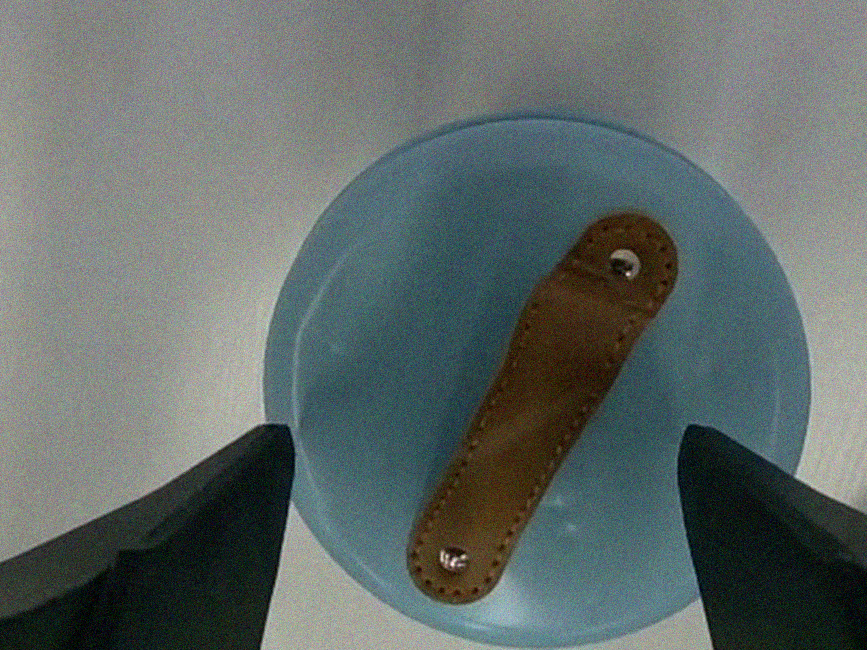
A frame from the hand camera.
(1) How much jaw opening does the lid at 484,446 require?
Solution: That'd be about 8.2cm.
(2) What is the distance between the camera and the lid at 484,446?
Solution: It's roughly 15.0cm from the lens.
